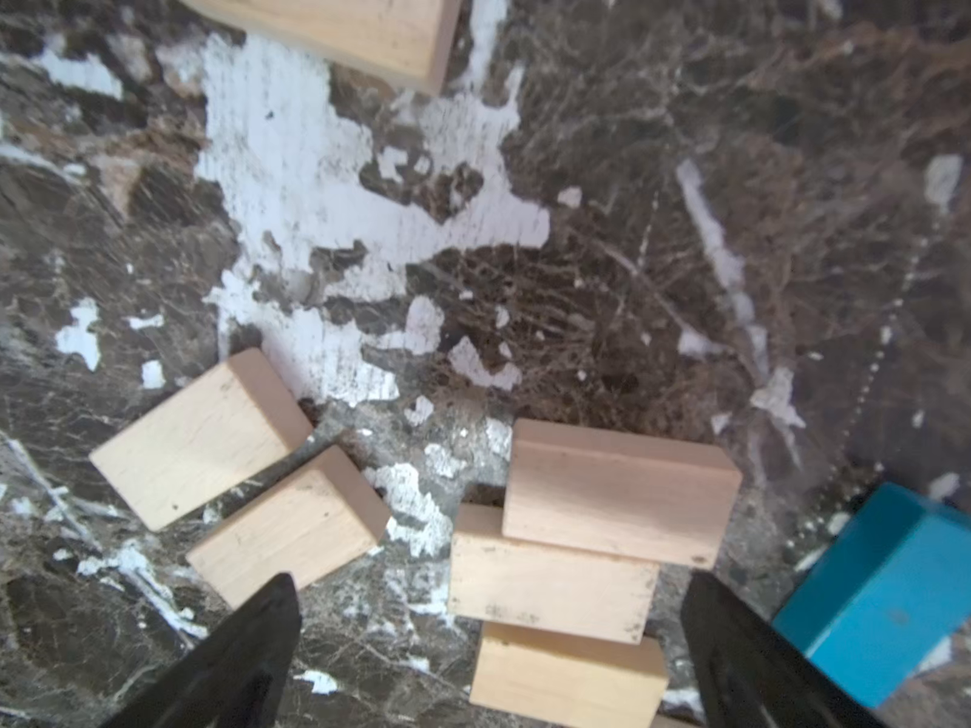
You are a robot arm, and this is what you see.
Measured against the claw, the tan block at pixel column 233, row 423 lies left.
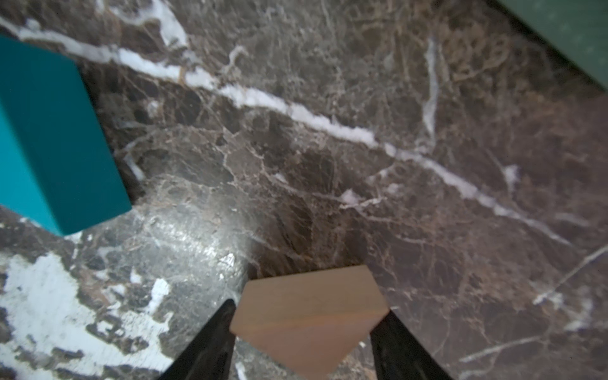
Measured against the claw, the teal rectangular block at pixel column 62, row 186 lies left.
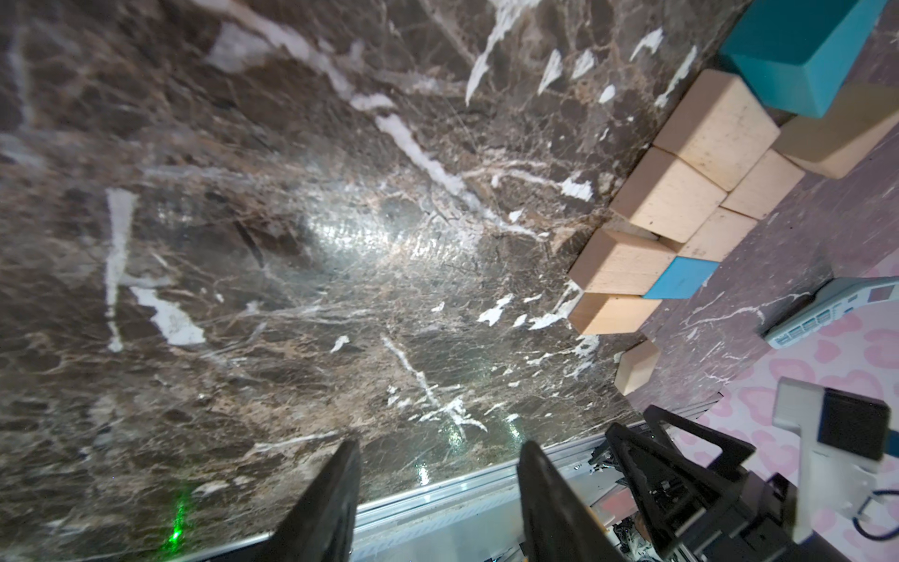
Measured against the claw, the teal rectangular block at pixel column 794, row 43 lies right.
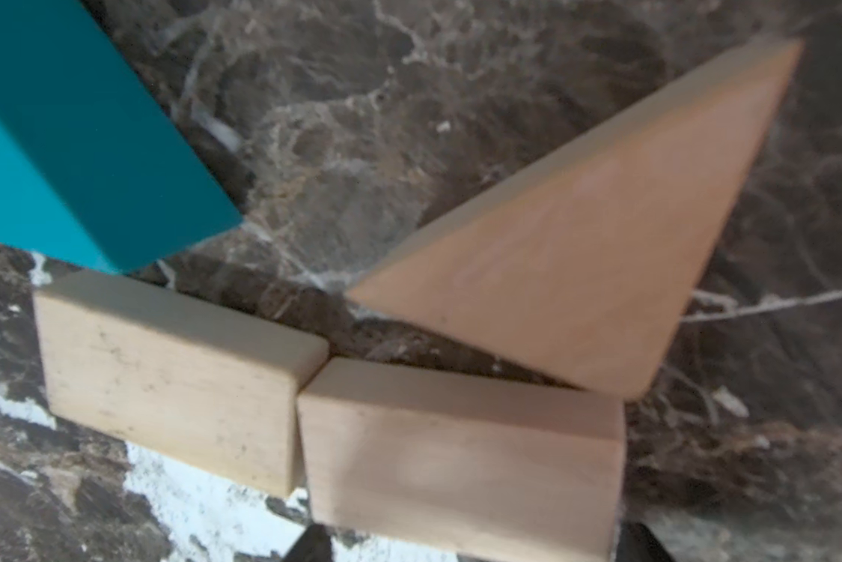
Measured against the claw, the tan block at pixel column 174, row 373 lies left.
